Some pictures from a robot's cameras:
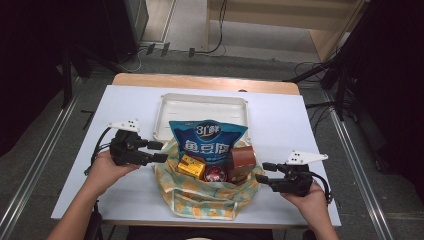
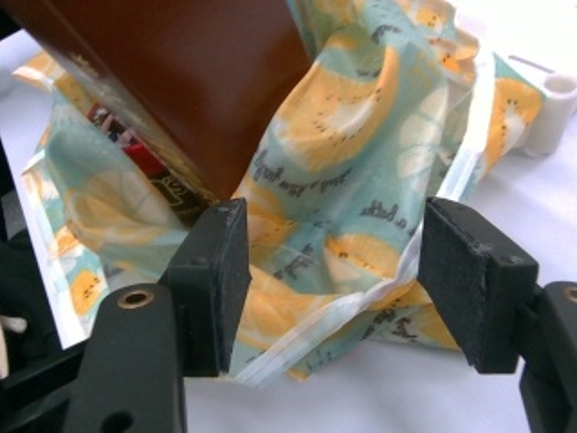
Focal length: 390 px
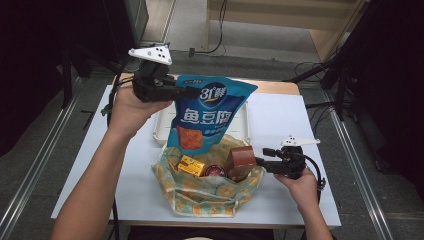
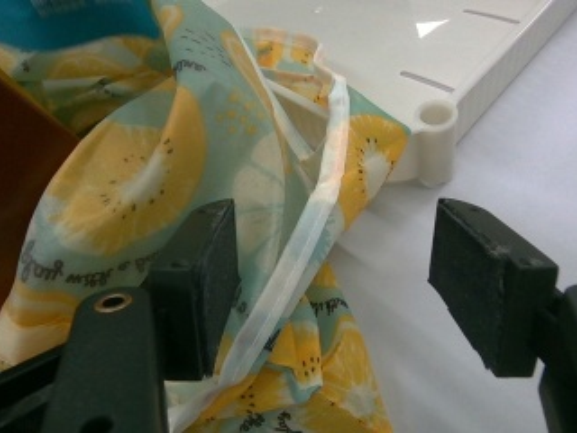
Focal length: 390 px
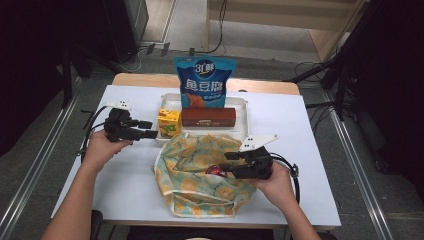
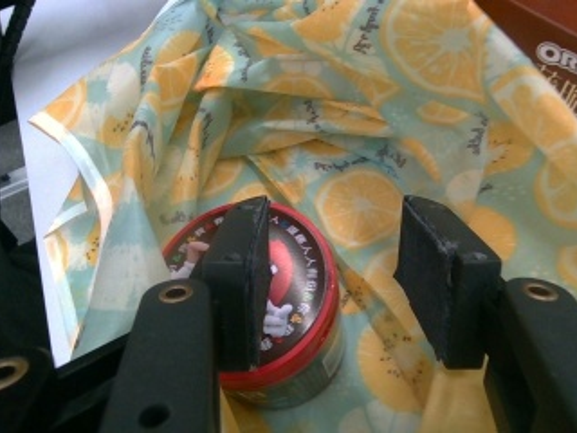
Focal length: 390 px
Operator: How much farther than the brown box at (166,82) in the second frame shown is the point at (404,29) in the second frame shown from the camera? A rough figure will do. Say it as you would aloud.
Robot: Two centimetres.
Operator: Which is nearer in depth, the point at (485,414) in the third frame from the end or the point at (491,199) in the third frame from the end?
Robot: The point at (485,414) in the third frame from the end.
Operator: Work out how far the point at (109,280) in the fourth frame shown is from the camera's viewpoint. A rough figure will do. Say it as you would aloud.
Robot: Nine centimetres.
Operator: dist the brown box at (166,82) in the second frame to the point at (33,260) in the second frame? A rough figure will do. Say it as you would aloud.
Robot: Twenty-eight centimetres.
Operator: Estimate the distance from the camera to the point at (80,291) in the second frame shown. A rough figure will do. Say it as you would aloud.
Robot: Twenty-one centimetres.
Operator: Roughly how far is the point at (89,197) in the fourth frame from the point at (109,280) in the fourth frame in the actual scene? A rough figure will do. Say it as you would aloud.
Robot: Two centimetres.
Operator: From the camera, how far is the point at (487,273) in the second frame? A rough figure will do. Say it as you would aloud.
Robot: Seven centimetres.
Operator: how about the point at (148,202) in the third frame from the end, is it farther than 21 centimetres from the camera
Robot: No.
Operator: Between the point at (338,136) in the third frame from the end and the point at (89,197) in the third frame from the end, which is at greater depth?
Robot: The point at (338,136) in the third frame from the end.
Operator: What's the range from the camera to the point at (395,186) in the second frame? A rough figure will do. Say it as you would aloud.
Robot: Thirteen centimetres.
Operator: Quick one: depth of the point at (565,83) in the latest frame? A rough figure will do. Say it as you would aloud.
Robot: Twenty-one centimetres.
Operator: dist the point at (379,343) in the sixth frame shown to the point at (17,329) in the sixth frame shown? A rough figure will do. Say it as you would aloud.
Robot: Twenty-three centimetres.
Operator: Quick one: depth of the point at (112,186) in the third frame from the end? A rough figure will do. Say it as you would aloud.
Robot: Nine centimetres.
